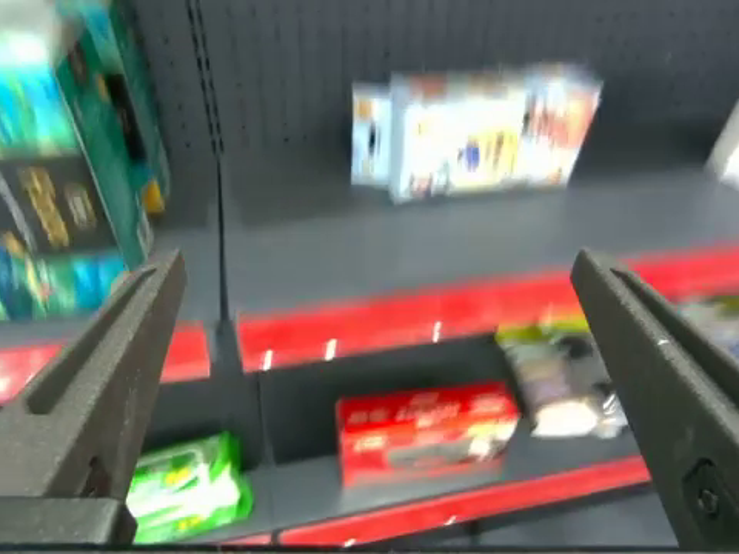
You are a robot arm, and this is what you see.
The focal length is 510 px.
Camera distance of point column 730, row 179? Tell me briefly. The camera is 60.2 cm from point column 730, row 179.
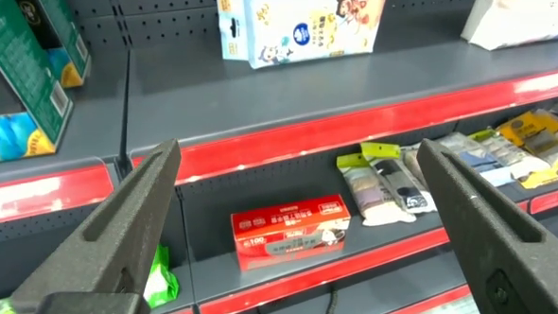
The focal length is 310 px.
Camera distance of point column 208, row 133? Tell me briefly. The camera is 35.3 cm from point column 208, row 133.
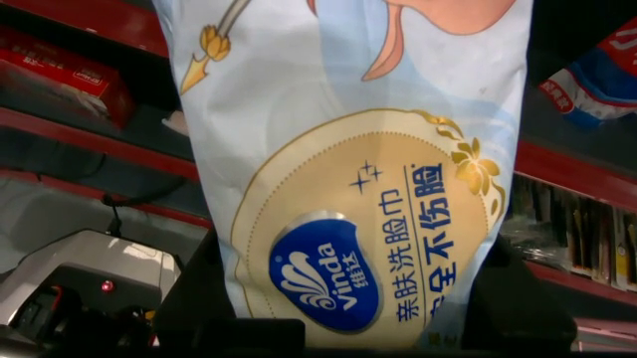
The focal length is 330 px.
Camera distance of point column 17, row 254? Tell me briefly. The camera is 99.8 cm from point column 17, row 254.
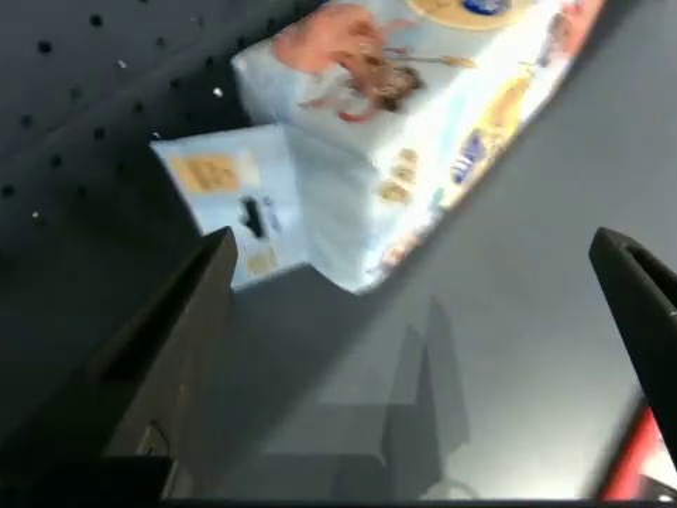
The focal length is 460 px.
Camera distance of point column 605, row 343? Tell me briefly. The camera is 21.8 cm from point column 605, row 343.
